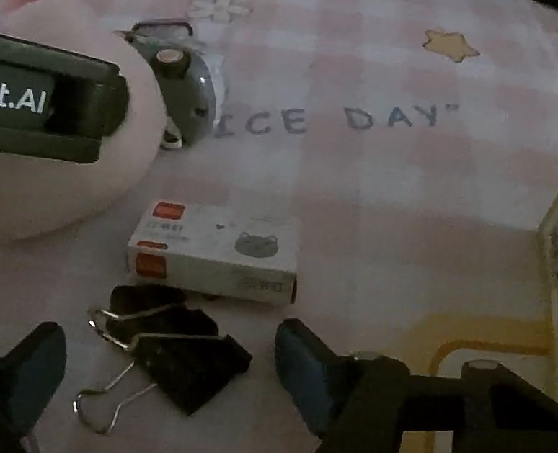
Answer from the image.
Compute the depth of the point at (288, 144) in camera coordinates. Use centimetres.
It's 22.8 centimetres away.
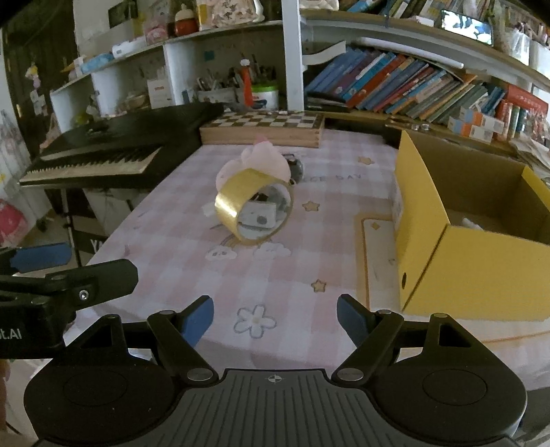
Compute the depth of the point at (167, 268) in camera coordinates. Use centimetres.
It's 29.1 centimetres away.
